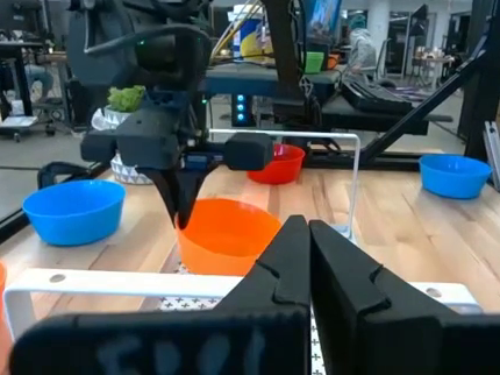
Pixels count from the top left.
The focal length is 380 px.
Where does the orange bowl seen at 228,233 sit, left or right, with respect to the gripper? Tell me briefly.

Left!

